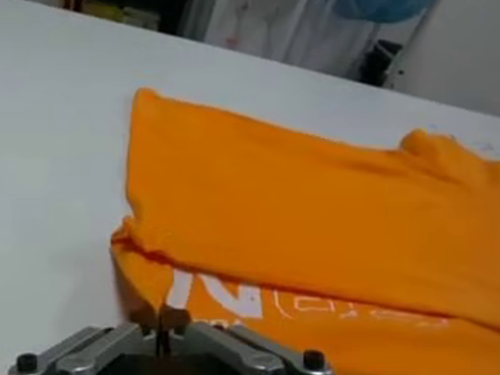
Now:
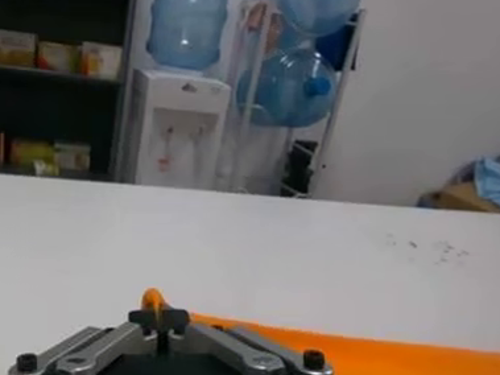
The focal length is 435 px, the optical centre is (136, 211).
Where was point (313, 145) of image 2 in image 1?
[396, 48]
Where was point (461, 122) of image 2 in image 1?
out of view
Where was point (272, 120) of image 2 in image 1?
[358, 12]
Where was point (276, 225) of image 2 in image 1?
[323, 98]
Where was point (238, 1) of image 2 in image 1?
out of view
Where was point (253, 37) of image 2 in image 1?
out of view
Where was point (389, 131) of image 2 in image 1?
[491, 43]
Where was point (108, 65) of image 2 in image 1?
out of view
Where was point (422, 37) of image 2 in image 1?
out of view
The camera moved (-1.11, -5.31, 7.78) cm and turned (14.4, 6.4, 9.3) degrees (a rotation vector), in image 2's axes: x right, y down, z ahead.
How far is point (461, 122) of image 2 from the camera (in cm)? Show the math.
Same point in image 1: out of view, so can't triangulate
Estimated depth ≈ 207.2 cm
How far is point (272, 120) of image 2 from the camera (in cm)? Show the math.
Same point in image 1: (358, 12)
Lens distortion: small
With the camera's turn undone = (358, 12) rotated by (-14.4, -6.4, -9.3) degrees = (263, 113)
Parallax in x = 263 − 272 = -9 px, too small to triangulate
Estimated depth ≈ 158.5 cm
